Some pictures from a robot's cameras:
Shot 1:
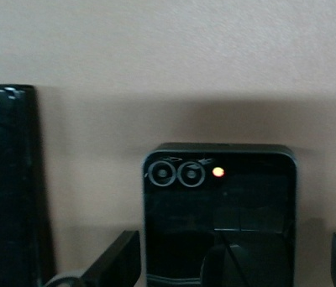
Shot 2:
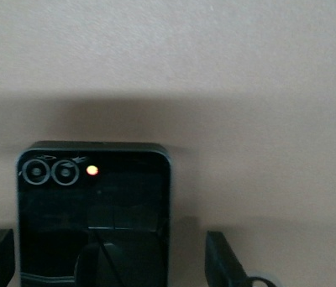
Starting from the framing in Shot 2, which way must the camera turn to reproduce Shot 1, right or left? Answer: left
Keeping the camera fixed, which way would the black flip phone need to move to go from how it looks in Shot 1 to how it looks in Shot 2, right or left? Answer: left
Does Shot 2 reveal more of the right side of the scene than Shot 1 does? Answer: yes
